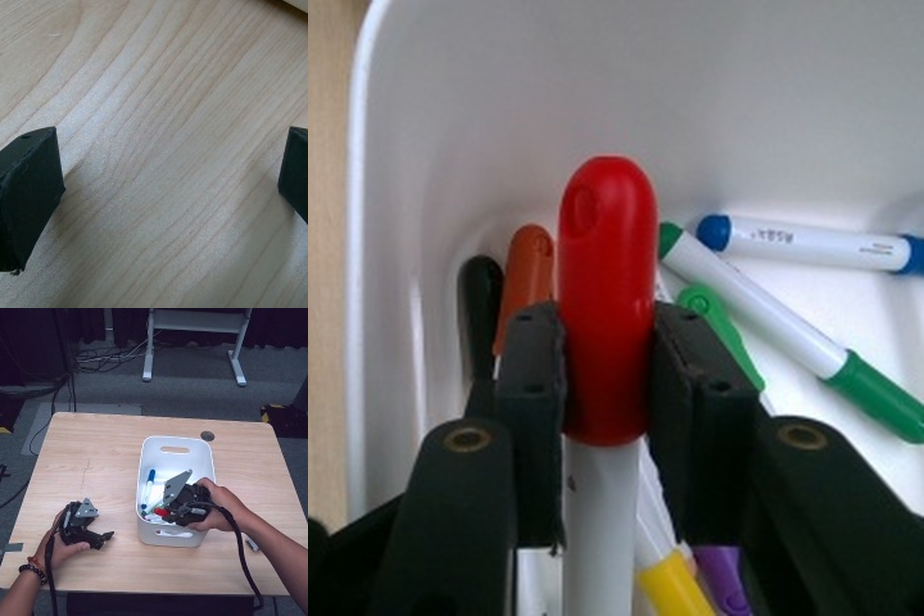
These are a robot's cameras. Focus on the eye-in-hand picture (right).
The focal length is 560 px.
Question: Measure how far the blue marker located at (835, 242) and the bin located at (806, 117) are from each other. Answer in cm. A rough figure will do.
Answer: It comes to 8 cm.

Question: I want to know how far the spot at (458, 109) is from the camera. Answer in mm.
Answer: I'd say 117 mm.

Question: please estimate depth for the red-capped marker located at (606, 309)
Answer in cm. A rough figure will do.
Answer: Roughly 9 cm from the viewpoint.

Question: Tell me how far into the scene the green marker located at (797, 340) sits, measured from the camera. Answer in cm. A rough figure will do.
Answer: It's roughly 23 cm from the lens.

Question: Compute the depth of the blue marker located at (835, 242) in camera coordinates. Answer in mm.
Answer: Somewhere near 236 mm.

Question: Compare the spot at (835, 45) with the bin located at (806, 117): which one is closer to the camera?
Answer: The spot at (835, 45) is closer to the camera.

